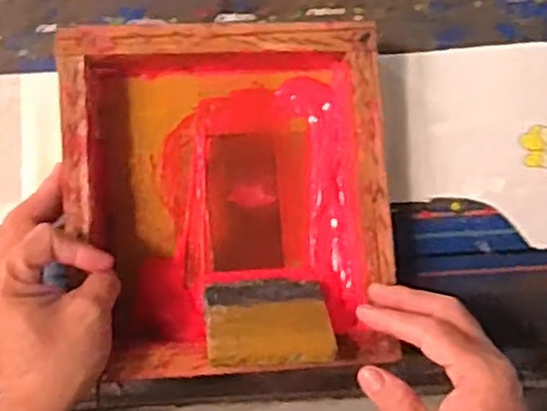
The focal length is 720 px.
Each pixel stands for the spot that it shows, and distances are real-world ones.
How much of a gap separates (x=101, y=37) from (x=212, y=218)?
0.526 feet

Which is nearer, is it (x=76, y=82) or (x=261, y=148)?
(x=76, y=82)

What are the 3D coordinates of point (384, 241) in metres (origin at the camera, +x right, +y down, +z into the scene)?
(0.082, 0.027, 0.538)

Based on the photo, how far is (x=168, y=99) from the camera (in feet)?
1.860

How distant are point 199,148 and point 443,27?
23.1cm

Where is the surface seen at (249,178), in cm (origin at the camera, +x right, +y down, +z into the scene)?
(-1.9, -2.2, 57.2)

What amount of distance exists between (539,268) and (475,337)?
5.36 inches

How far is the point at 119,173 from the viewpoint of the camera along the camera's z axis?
1.821 ft

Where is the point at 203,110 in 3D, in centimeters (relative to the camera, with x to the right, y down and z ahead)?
(-5.5, -7.5, 57.0)

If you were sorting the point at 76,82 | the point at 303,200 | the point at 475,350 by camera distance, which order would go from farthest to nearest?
the point at 303,200, the point at 76,82, the point at 475,350

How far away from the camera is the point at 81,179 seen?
51.5 cm

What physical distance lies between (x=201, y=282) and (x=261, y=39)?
0.622 feet

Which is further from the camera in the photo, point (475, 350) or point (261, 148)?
point (261, 148)

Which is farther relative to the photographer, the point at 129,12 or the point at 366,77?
the point at 129,12

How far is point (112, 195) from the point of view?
0.552 m

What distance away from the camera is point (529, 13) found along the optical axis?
2.029 ft

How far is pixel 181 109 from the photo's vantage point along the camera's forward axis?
568mm

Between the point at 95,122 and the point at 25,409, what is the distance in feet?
0.721

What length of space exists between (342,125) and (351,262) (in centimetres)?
10.9

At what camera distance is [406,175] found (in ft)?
1.916

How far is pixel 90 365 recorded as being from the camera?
46.0 centimetres

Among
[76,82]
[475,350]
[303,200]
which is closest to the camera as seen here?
[475,350]

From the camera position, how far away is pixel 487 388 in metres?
0.431
